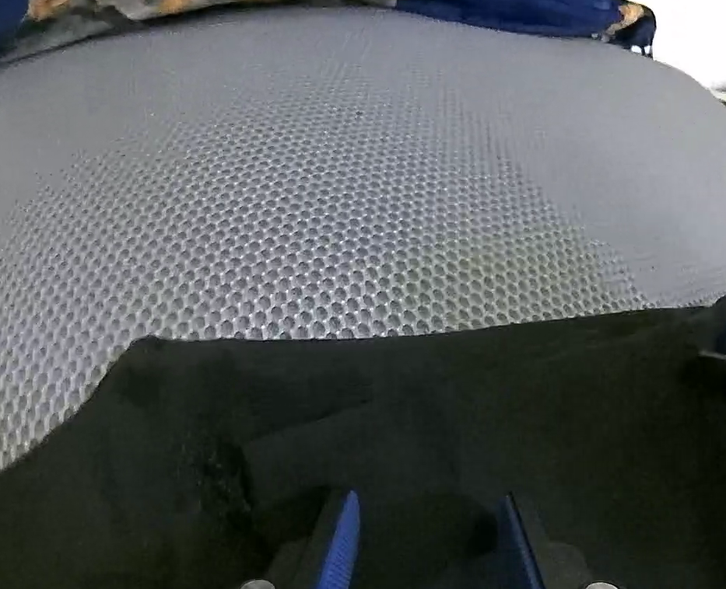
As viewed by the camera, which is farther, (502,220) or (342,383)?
(502,220)

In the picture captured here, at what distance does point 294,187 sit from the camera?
0.675 ft

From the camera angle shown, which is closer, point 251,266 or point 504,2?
point 251,266

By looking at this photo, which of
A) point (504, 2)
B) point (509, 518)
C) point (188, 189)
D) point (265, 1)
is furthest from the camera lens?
point (504, 2)

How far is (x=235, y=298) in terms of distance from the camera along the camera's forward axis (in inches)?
6.57

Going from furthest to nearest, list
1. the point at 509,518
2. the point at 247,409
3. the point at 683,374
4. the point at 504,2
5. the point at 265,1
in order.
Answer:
the point at 504,2
the point at 265,1
the point at 683,374
the point at 247,409
the point at 509,518

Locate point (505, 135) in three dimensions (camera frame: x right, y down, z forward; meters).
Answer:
(0.081, -0.097, 0.266)

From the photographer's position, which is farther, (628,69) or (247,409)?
(628,69)

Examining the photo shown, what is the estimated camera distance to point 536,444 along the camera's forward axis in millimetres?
138

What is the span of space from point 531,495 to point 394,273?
96 mm

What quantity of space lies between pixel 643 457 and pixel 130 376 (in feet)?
0.564

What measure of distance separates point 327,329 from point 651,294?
0.526 feet

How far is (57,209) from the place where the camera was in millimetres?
182

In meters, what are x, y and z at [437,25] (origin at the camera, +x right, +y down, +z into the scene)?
(0.056, -0.237, 0.366)

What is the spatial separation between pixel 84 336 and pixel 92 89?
184mm

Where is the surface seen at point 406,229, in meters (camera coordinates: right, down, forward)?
(0.018, -0.027, 0.199)

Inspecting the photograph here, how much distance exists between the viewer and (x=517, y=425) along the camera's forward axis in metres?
0.141

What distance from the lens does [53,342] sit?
14.5cm

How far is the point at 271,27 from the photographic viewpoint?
0.313m

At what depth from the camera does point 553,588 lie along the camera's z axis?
0.222 feet

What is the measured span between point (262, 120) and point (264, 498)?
0.619 feet

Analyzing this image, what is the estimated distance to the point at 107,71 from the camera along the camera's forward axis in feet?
0.841

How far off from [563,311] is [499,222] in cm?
5.3
